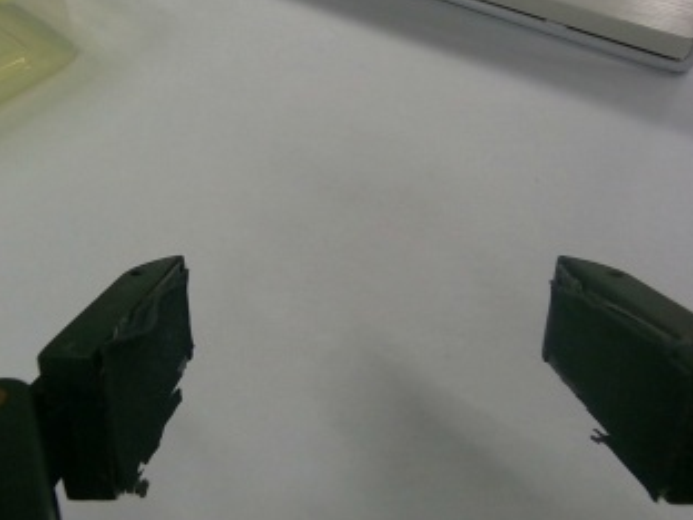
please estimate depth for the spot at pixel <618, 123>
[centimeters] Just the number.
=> 20.1
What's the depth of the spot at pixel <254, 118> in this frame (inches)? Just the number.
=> 8.0
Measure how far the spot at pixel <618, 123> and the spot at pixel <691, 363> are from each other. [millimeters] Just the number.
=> 168
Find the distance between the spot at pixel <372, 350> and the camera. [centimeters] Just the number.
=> 14.8
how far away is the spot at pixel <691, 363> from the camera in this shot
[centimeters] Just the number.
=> 6.4
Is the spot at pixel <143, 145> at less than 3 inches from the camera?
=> no
